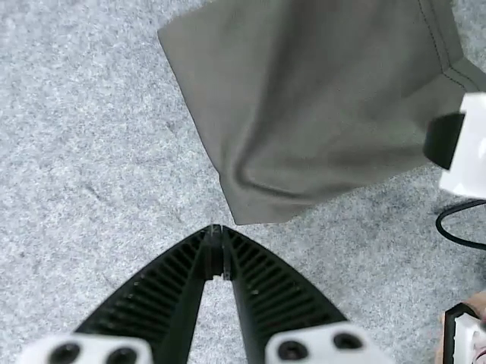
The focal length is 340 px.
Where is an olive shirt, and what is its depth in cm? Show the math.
Pixel: (319, 98)
Endpoints: (198, 132), (455, 26)
Apparent size = sqrt((455 - 198)^2 + (132 - 26)^2) = 278 px
Real size: about 18.4 cm
Distance from the camera = focal length * real size / apparent size = 340 * 18.4 / 278 = 22.5 cm
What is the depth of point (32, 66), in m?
0.24
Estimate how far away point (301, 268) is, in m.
0.26
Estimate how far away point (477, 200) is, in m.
0.24
